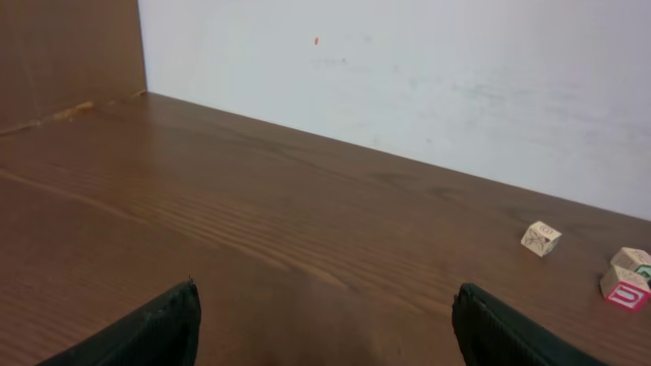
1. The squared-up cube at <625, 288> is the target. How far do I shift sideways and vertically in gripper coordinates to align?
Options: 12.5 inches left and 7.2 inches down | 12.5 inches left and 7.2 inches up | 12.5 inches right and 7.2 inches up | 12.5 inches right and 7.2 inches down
12.5 inches right and 7.2 inches down
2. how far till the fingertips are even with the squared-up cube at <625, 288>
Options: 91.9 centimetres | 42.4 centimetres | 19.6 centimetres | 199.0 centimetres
19.6 centimetres
